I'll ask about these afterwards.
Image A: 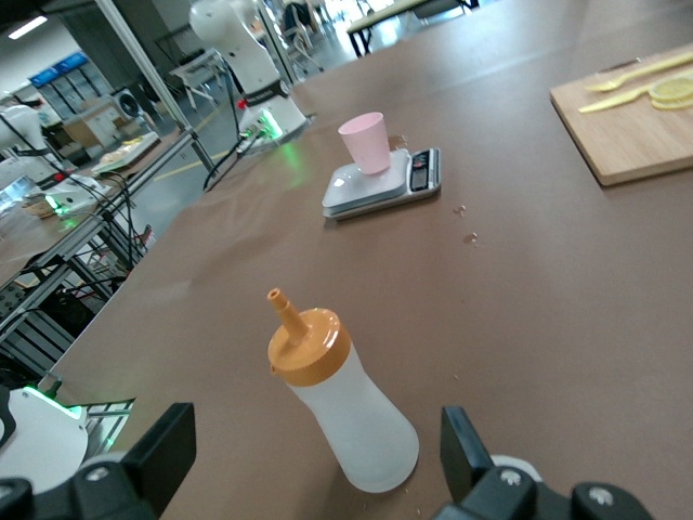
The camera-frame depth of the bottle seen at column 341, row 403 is 29 centimeters.
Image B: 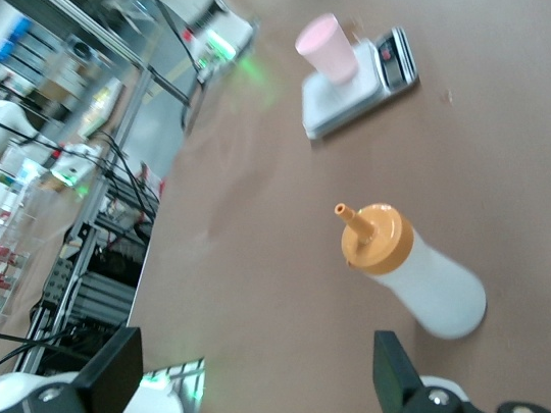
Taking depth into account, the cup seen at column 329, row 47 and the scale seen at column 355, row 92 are 8 centimeters apart.
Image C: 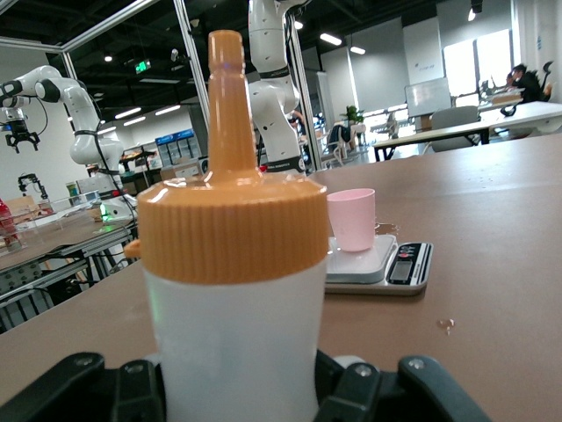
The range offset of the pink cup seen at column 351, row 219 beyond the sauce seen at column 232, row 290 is 41 centimeters.
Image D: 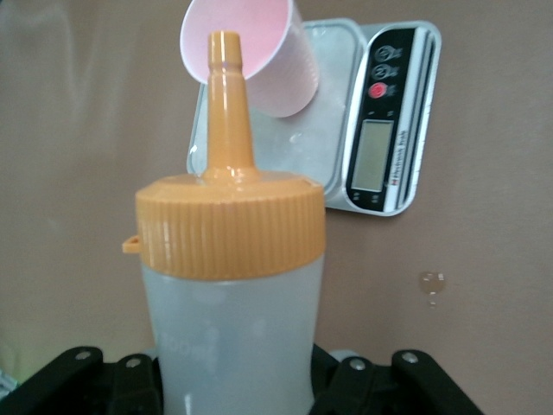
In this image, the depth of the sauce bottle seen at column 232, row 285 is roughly 8 centimeters.
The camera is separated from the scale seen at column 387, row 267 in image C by 47 centimeters.
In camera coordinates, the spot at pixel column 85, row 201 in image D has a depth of 43 centimeters.
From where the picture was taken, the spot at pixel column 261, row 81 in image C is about 103 centimeters away.
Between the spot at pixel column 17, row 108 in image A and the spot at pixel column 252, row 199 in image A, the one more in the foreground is the spot at pixel column 252, row 199 in image A.
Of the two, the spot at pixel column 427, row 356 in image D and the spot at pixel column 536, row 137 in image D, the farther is the spot at pixel column 536, row 137 in image D.
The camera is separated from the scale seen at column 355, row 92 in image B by 61 centimeters.
